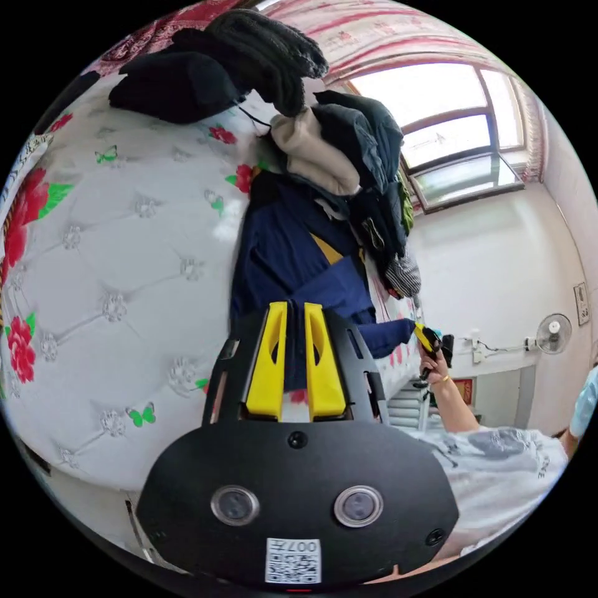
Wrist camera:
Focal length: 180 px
Measured from the camera, the spot at (187, 235) is 8.8 inches away.
As for the spot at (343, 412) and the spot at (363, 248), the farther away is the spot at (363, 248).
The estimated depth of the spot at (387, 369) from the camera is 27.4 inches.
The spot at (393, 225) is at a depth of 24.2 inches.
Along the camera's viewing axis, the spot at (429, 212) is 60.7 inches out.
